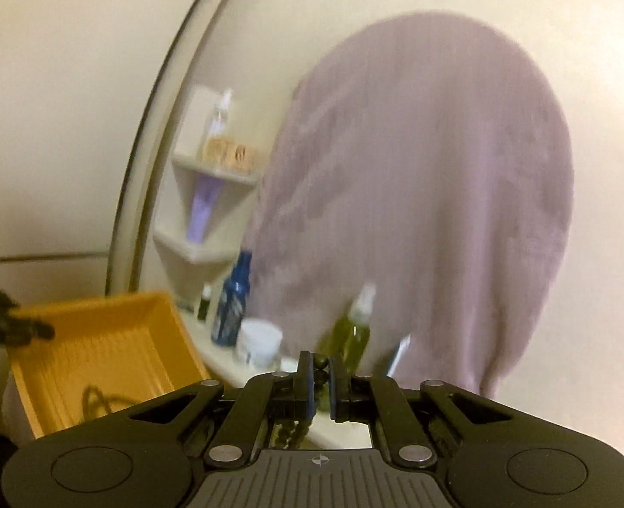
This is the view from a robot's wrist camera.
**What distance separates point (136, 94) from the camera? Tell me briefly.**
Maybe 54.7 cm.

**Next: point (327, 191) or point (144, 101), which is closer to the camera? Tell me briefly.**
That would be point (327, 191).

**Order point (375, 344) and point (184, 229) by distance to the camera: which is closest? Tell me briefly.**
Pretty sure it's point (375, 344).

